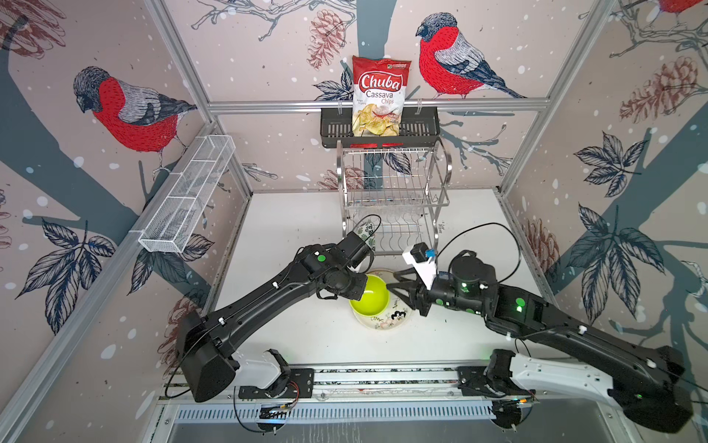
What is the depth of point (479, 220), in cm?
112.7
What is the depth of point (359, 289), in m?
0.656
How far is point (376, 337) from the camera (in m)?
0.826
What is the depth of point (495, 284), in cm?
49.3
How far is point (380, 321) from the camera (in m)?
0.830
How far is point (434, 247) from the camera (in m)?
0.920
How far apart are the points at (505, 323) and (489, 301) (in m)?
0.044
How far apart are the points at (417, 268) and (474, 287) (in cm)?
11.5
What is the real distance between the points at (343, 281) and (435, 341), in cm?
42.2
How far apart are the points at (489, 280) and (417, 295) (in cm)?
14.4
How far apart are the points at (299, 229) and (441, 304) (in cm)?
71.0
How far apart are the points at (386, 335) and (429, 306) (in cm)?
32.1
